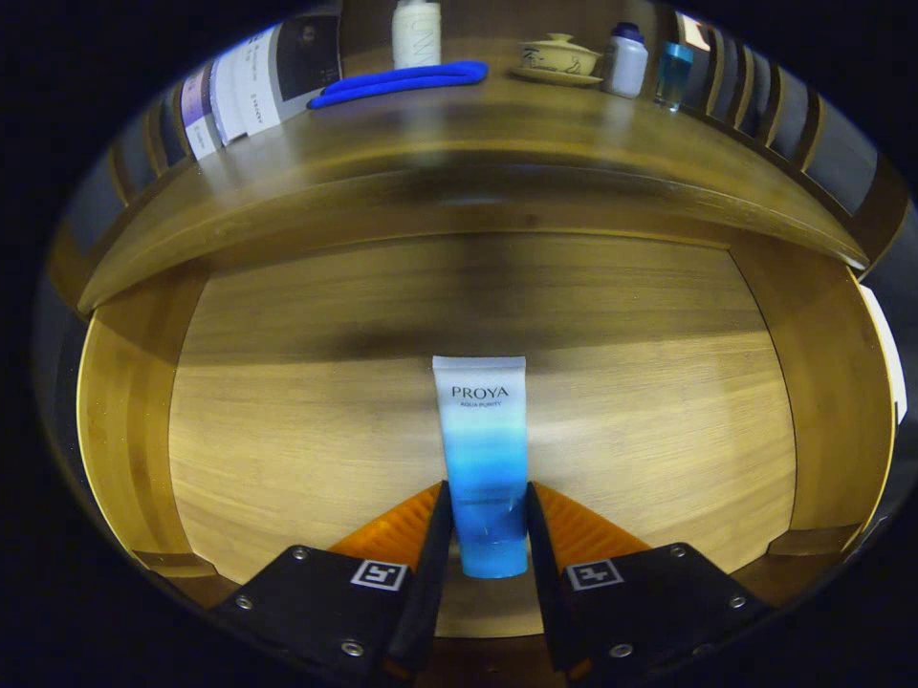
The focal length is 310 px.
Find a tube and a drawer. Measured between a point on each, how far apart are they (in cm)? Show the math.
Tube: at (484, 459), depth ~ 12.8 cm
Drawer: at (269, 420), depth ~ 15.3 cm
Difference across the image ~ 13.1 cm
Depth difference = 15.3 - 12.8 = 2.5 cm
Straight-line distance = sqrt(difference across the image**2 + depth difference**2) = sqrt(13.1**2 + 2.5**2) = 13.3 cm
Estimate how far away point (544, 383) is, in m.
0.162
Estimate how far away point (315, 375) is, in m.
0.163
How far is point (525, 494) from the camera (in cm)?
13.0
